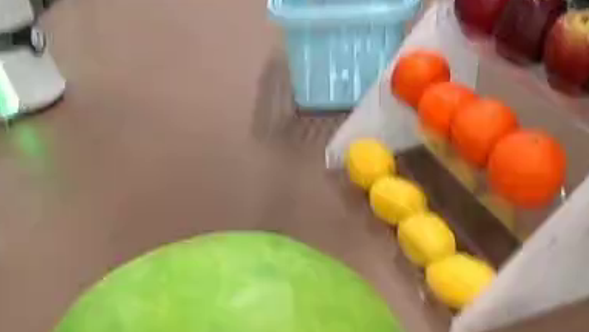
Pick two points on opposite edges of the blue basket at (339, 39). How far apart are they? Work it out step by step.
Actual span ≈ 17.7 cm
Opposite edges: (285, 30), (405, 23)
Span in pixels = sqrt((405 - 285)^2 + (30 - 23)^2) = 120 px
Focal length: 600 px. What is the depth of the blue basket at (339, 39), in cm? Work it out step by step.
Depth = focal length * actual span / span in pixels = 600 * 17.7 / 120 = 88.5 cm
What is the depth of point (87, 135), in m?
0.994
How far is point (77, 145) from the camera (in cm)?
96.9
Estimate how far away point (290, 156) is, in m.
0.900
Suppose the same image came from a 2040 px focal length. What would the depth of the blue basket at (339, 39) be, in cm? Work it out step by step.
Depth = focal length * actual span / span in pixels = 2040 * 17.7 / 120 = 300.9 cm
